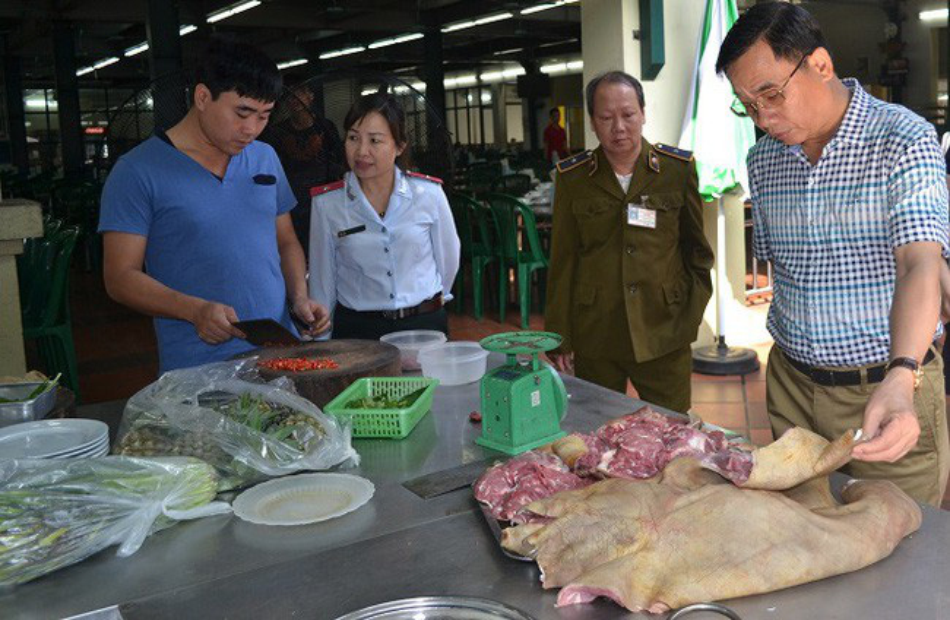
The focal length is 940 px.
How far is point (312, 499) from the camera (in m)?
1.701
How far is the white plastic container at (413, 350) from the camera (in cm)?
264.1
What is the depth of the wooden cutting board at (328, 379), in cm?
226.2
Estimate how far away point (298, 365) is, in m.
2.234
